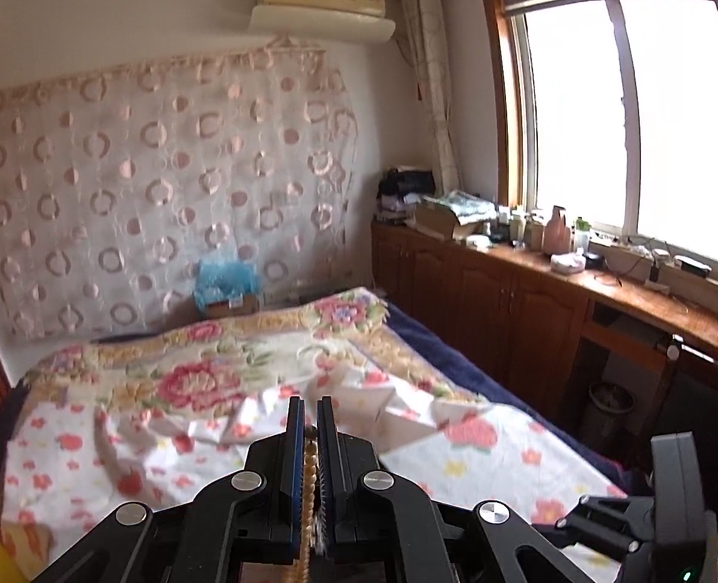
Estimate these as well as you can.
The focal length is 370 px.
From where this photo was taken, how far away is pixel x=162, y=315 in meters? -> 1.91 m
Pixel x=448, y=232 or pixel x=244, y=402, farther from camera? -> pixel x=448, y=232
Of pixel x=170, y=191 and pixel x=369, y=199, which lies nearer to the camera? -> pixel x=170, y=191
From where this photo was taken, how far away is pixel x=65, y=62 in meters? -> 1.22 m
What's the camera depth reading for pixel x=433, y=355 in meters? -> 1.24 m
How far are pixel x=65, y=62 and pixel x=369, y=199 from each other in meters? -> 2.06 m
